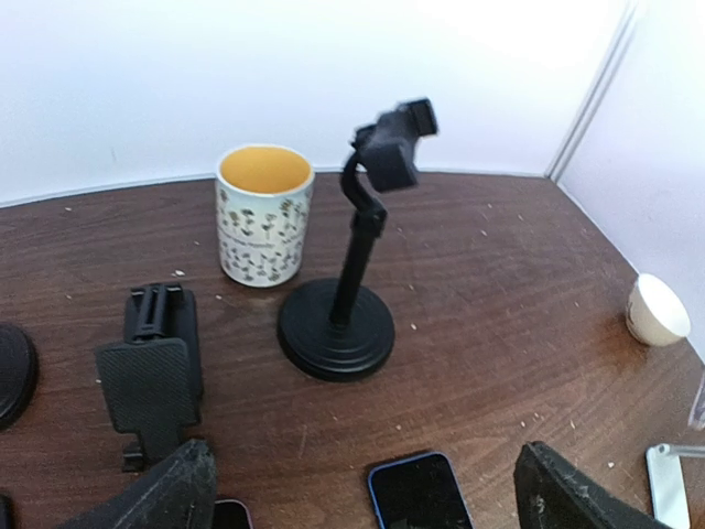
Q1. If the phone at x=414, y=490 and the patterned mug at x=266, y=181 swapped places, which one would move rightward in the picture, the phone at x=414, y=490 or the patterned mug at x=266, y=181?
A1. The patterned mug.

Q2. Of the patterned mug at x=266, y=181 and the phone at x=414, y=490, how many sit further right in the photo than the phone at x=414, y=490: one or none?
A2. None.

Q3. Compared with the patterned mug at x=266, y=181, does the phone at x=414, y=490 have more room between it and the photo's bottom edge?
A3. No.

